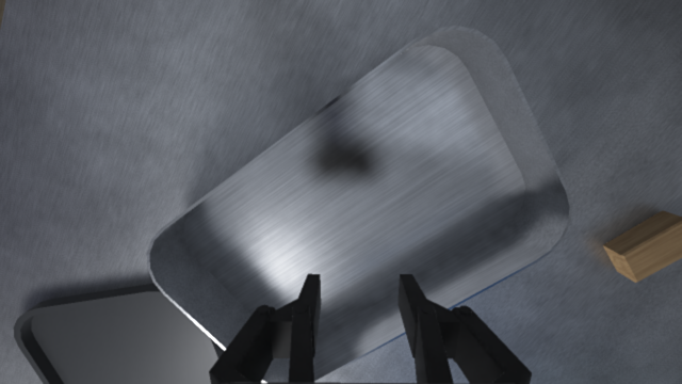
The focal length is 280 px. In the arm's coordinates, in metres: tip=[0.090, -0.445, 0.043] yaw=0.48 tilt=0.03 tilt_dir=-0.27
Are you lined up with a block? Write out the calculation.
Block: at (647, 246)
Going straight down, the gripper lands at: (350, 208)
Error right in the image ≈ 0.257 m
Error up in the image ≈ -0.031 m
Image right, in the arm's axes = (cos(yaw), sin(yaw)) = (cos(0.48), sin(0.48)) = (0.887, 0.462)
Image up, in the arm's axes = (-sin(yaw), cos(yaw)) = (-0.462, 0.887)
Move = error right × image right + error up × image up = 0.257 × (0.887, 0.462) + (-0.031) × (-0.462, 0.887) = (0.242, 0.091) m
New position = tip + move = (0.090, -0.445) + (0.242, 0.091) = (0.332, -0.354) m
Length of the move = √(0.242² + 0.091²) = 0.259 m
Lined up (within 0.02 m)? 0.259 ≥ 0.02, so no
